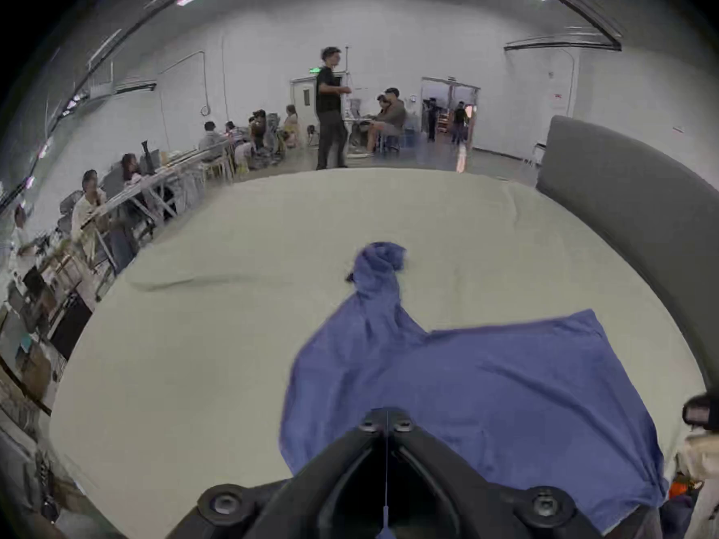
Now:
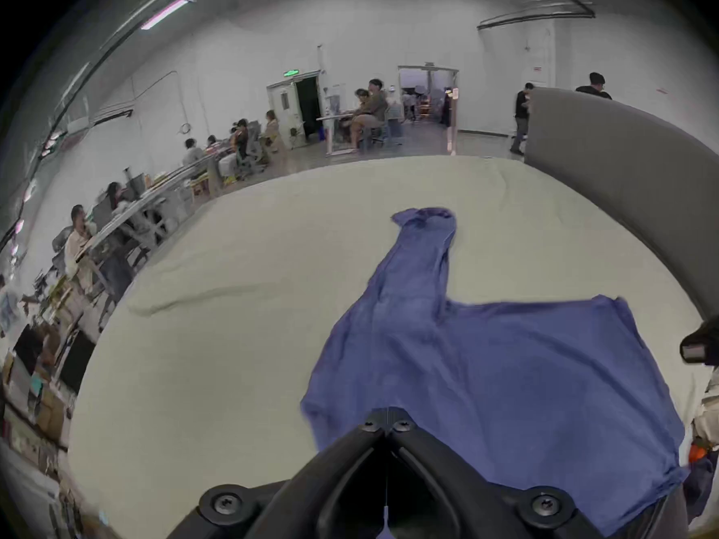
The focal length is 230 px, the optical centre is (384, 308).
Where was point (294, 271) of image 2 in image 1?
[300, 267]
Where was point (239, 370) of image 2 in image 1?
[236, 356]
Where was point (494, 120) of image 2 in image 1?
[510, 142]
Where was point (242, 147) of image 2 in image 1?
[258, 137]
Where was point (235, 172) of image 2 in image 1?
[248, 162]
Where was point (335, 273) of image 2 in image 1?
[339, 275]
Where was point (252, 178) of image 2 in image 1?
[266, 170]
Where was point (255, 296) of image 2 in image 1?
[259, 286]
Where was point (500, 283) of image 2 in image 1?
[497, 303]
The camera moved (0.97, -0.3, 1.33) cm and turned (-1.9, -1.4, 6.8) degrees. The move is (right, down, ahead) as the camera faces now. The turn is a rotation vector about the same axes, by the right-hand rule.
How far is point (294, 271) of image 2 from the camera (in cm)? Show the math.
In image 1: (300, 267)
Lens distortion: small
Without the rotation = (300, 267) rotated by (1.9, 1.4, -6.8) degrees = (301, 269)
Parallax in x = 301 − 294 = 7 px, too small to triangulate
Estimated depth ≈ 43.5 cm
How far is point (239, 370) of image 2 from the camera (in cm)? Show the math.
In image 1: (236, 356)
Lens distortion: too large to triangulate
Estimated depth ≈ 29.4 cm
